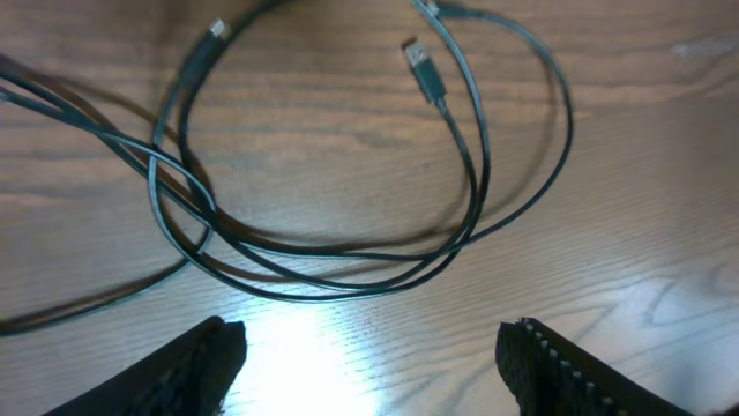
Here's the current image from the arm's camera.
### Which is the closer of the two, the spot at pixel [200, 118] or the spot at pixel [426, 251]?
The spot at pixel [200, 118].

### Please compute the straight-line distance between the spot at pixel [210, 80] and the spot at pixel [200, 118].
2.2 centimetres.

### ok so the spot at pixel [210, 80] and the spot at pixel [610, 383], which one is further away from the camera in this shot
The spot at pixel [210, 80].

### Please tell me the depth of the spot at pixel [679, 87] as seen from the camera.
34.3 centimetres.

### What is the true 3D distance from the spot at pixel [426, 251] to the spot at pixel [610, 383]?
21.0 centimetres.

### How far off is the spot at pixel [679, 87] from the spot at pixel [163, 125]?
42.7 centimetres.

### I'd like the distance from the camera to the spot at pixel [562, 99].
29.9 centimetres.

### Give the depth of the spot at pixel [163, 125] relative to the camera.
20.2 centimetres.

